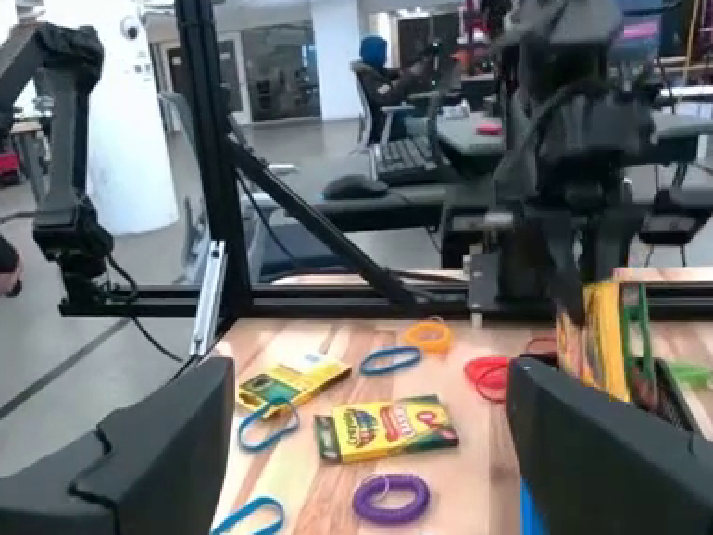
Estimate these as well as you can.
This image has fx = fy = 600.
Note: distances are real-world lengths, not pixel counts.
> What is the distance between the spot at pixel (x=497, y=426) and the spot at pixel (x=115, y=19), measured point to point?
A straight line from the spot at pixel (x=497, y=426) to the spot at pixel (x=115, y=19) would be 407.6cm long.
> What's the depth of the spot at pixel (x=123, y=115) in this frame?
The distance from the camera to the spot at pixel (x=123, y=115) is 393.4cm.
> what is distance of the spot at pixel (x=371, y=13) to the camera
The distance between the lens and the spot at pixel (x=371, y=13) is 479.5cm.
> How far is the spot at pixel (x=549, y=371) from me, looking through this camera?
The camera is separated from the spot at pixel (x=549, y=371) by 9.9cm.
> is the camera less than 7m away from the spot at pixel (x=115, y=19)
yes
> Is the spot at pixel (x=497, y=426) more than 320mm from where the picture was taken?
yes
